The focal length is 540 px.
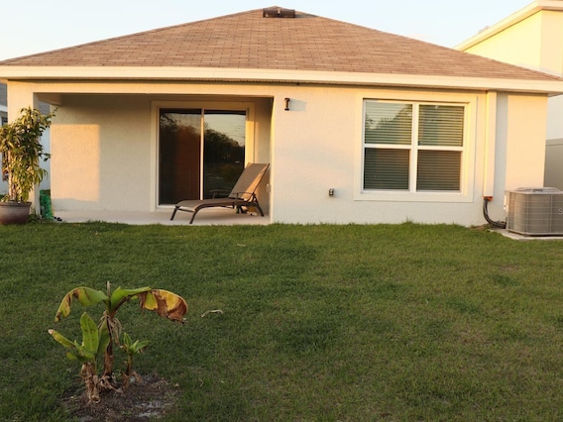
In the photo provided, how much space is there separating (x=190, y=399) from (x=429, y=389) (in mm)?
1420

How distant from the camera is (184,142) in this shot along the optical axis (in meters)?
11.6

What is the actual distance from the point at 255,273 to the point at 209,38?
21.4 feet

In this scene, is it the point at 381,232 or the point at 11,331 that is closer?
the point at 11,331

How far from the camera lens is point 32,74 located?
29.5 ft

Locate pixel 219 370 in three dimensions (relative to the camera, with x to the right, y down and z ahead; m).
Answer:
(-0.40, 1.04, 3.52)

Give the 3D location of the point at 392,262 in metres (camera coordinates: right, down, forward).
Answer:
(1.36, 0.63, 6.64)

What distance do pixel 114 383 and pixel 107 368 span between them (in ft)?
0.42

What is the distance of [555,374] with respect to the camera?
3.48 m

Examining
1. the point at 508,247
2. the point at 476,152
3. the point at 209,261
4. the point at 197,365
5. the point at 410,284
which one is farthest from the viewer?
the point at 476,152

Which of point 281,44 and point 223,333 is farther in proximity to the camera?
point 281,44

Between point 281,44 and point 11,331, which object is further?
point 281,44

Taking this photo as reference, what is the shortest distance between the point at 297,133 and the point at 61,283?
16.8 feet

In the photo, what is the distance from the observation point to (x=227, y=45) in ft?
34.2

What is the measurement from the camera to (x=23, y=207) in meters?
8.79

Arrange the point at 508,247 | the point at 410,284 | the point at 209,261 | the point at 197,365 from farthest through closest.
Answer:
the point at 508,247, the point at 209,261, the point at 410,284, the point at 197,365

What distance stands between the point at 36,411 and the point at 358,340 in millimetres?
2204

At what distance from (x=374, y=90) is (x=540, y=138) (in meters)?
3.24

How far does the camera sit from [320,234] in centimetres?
851

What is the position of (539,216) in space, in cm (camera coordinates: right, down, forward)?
(413, 9, 866)

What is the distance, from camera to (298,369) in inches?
139

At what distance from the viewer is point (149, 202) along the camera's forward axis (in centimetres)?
1141

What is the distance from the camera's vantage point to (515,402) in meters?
3.12
